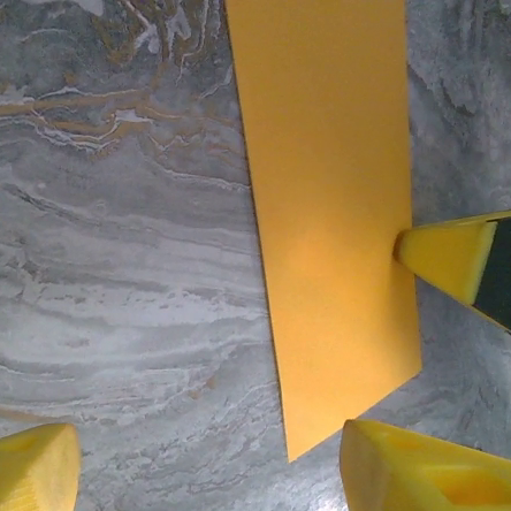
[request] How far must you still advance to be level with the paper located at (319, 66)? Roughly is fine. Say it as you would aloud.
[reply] One hundred eighteen millimetres.
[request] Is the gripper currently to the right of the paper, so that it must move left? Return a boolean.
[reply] False
